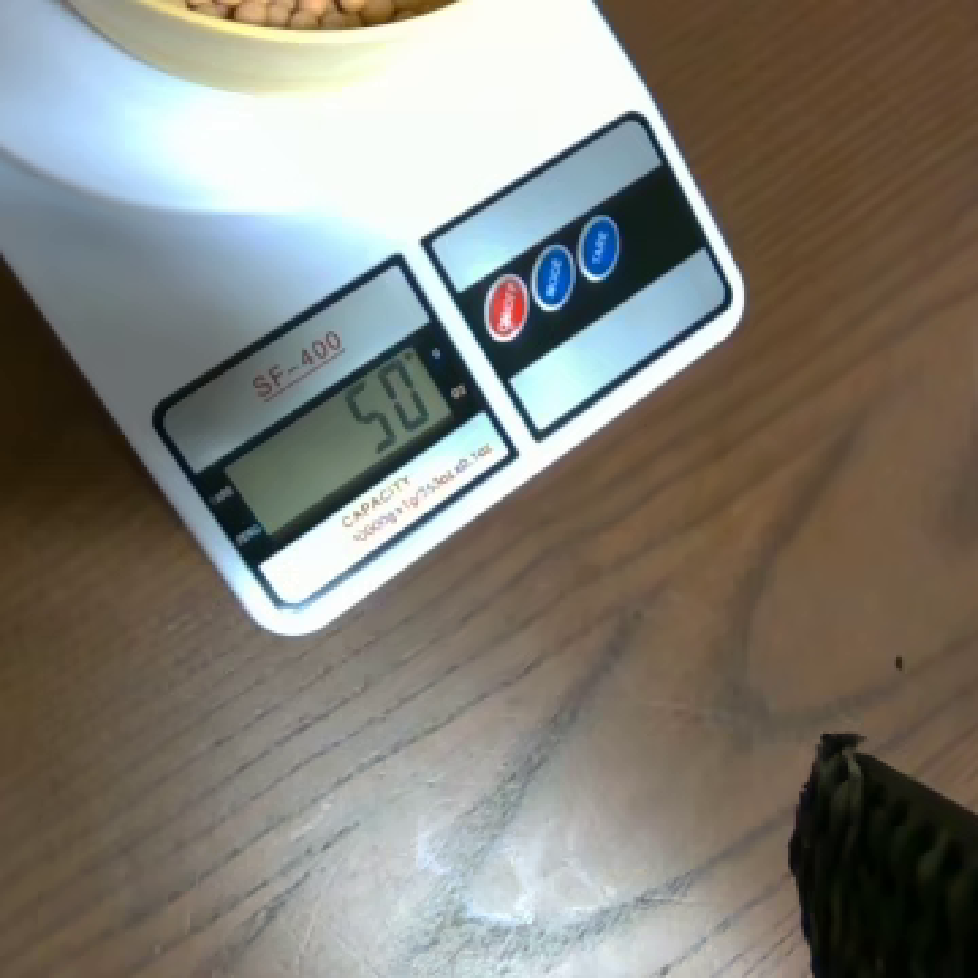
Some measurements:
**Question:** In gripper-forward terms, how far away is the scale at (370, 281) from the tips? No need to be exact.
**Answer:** around 5 inches

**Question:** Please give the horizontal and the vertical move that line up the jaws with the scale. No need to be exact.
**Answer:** 0 inches to the left / 1 inch up

